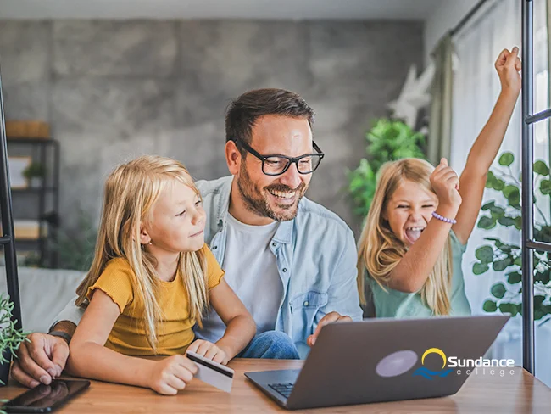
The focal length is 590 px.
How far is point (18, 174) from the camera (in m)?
5.152
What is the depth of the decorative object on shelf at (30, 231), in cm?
500.4
